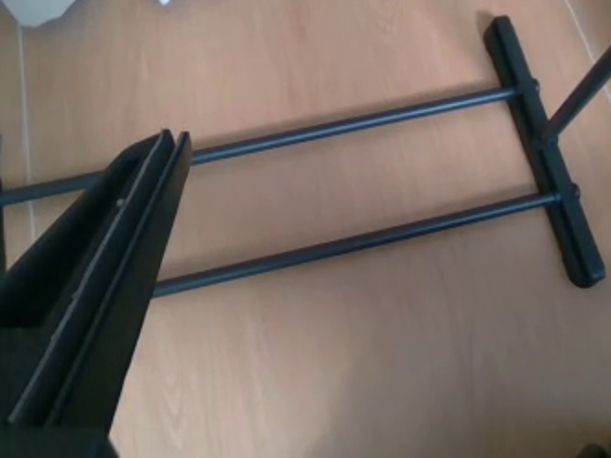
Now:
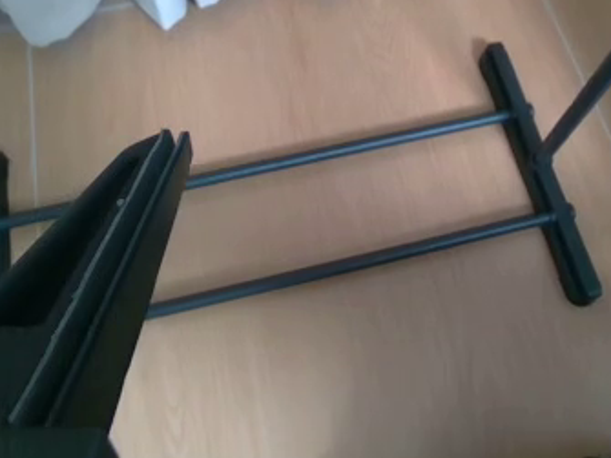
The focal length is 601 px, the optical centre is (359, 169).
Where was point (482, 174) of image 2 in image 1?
[486, 152]
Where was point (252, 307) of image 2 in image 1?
[250, 287]
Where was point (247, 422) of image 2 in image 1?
[245, 403]
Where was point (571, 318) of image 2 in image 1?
[574, 300]
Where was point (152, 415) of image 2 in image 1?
[150, 395]
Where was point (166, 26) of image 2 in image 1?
[164, 1]
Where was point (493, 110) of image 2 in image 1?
[498, 86]
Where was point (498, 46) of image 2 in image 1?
[504, 20]
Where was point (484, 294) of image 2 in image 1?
[486, 275]
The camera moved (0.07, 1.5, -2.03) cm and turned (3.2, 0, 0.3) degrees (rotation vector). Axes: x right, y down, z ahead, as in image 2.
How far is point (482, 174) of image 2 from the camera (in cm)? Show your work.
Same point in image 1: (486, 152)
Lens distortion: small
Corrected for the turn = (486, 152) rotated by (-3.2, 0, -0.3) degrees = (486, 185)
Disparity in y = 185 - 174 = 11 px
Pixels from centre = 185 - 169 = 16 px
Depth = (focal length * move down - pixels from centre * move ahead) / disparity = (601 * 1.5 - 16 * (-2.03)) / 11 = (901.5 - (-32.48)) / 11 = 933.98 / 11 = 84.9 cm
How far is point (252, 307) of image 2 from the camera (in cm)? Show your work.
Same point in image 1: (250, 287)
Lens distortion: small
Corrected for the turn = (250, 287) rotated by (-3.2, 0, -0.3) degrees = (249, 323)
Disparity in y = 323 - 307 = 16 px
Pixels from centre = 323 - 169 = 154 px
Depth = (focal length * move down - pixels from centre * move ahead) / disparity = (601 * 1.5 - 154 * (-2.03)) / 16 = (901.5 - (-312.62)) / 16 = 1214.12 / 16 = 75.9 cm
